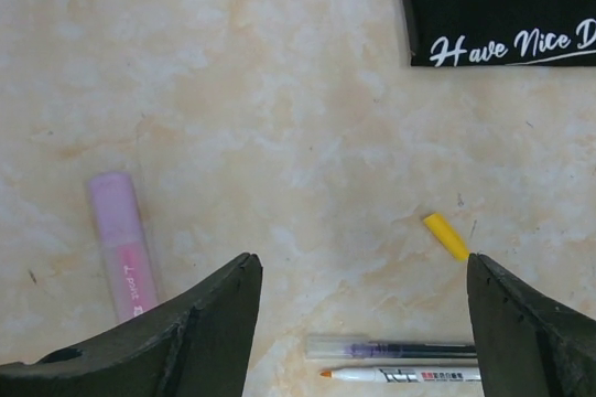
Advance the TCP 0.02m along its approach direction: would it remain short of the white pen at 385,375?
yes
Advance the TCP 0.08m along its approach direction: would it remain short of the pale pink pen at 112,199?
yes
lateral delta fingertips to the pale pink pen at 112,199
left 0.15m
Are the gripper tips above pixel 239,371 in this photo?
yes
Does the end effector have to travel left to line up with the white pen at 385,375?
no
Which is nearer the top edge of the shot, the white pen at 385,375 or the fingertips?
the fingertips
